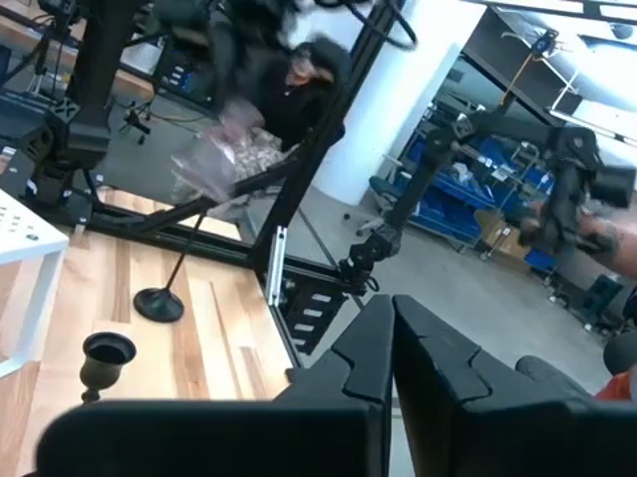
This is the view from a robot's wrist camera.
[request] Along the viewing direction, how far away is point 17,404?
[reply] 17.5 in
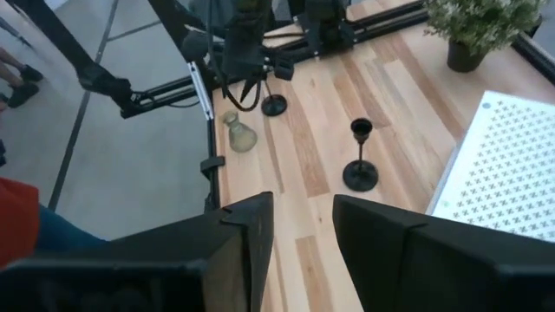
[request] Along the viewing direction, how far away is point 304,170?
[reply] 23.9 in
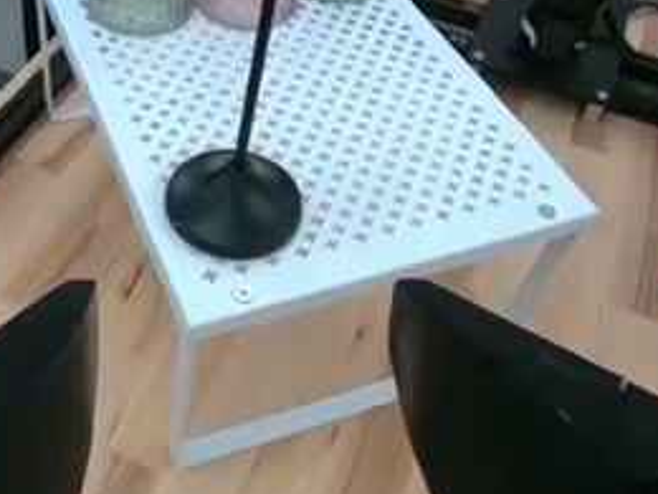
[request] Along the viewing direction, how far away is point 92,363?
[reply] 3.8 in
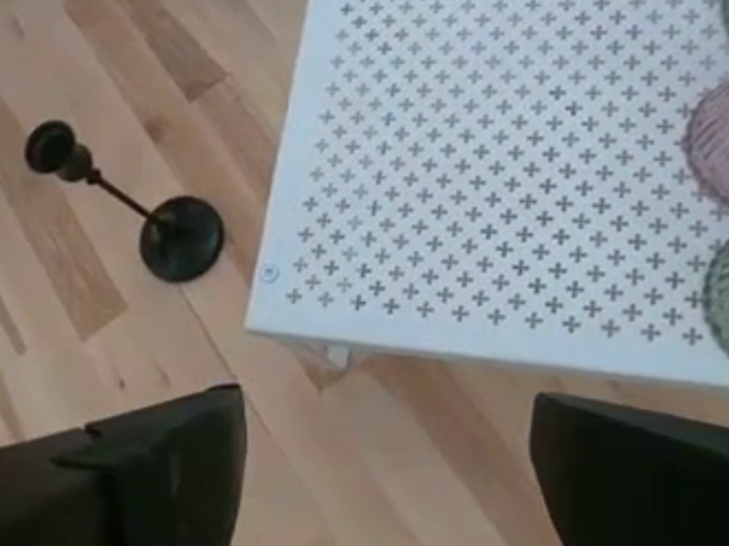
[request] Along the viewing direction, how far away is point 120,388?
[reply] 20.8 in
